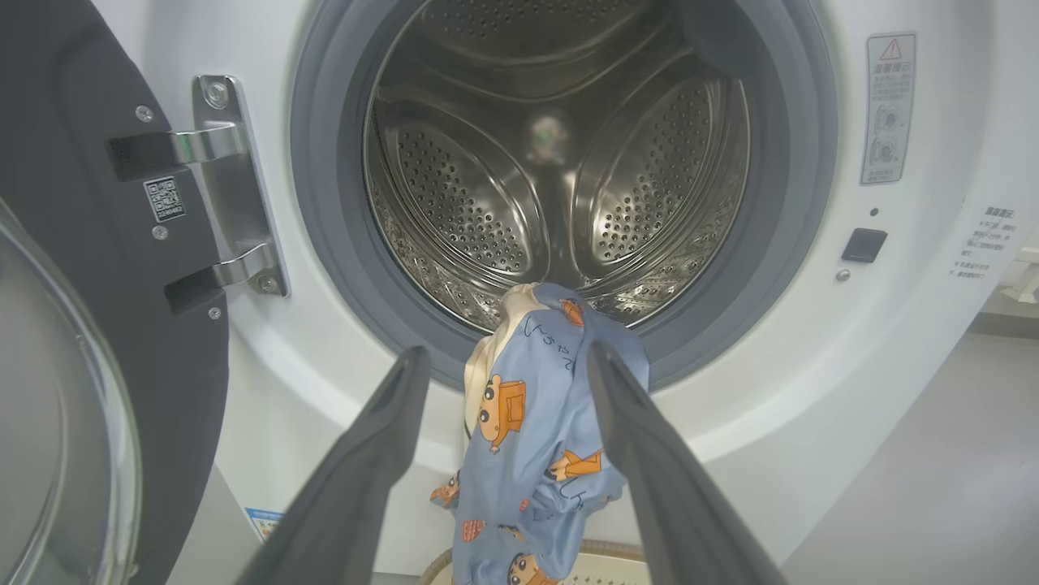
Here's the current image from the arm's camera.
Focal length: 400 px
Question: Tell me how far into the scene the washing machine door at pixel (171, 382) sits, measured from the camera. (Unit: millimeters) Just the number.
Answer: 225

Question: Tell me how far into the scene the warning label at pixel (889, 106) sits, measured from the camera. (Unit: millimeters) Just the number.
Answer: 218

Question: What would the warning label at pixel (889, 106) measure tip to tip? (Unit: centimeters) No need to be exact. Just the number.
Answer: 8

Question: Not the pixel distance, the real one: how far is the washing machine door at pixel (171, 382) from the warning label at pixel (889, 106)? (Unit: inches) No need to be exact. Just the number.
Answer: 17

